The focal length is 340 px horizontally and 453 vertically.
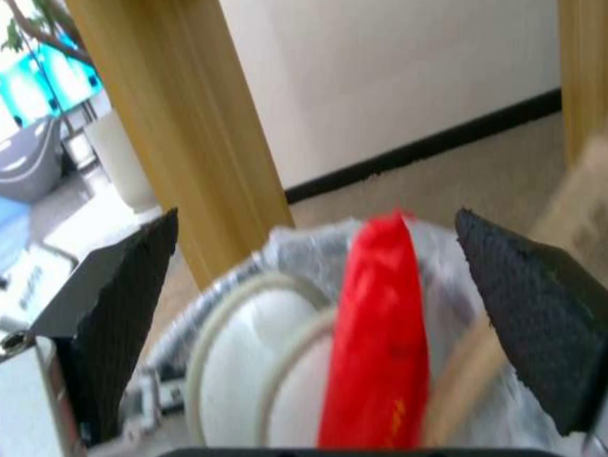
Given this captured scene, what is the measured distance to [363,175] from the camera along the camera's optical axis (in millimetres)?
1140

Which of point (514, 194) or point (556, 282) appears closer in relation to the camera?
point (556, 282)

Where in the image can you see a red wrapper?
[376, 352]

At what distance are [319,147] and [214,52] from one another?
49.7 centimetres

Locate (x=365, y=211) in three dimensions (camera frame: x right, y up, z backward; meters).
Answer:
(0.178, 0.039, -1.016)

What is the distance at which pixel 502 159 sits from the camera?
0.892 m

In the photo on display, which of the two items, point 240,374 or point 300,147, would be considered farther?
point 300,147

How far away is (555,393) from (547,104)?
1.087 meters

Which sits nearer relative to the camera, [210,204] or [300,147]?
[210,204]

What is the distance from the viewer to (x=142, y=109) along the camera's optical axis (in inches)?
19.37

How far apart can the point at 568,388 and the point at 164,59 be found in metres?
0.611

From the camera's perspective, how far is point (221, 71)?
72.1cm

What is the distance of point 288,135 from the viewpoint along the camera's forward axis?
114.8cm

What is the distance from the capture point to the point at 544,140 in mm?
876

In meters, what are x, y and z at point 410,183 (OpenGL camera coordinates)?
(0.311, 0.100, -1.012)

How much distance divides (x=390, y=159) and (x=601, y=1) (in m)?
0.620

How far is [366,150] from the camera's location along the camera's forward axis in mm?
1110

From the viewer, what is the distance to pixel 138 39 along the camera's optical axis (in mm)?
509
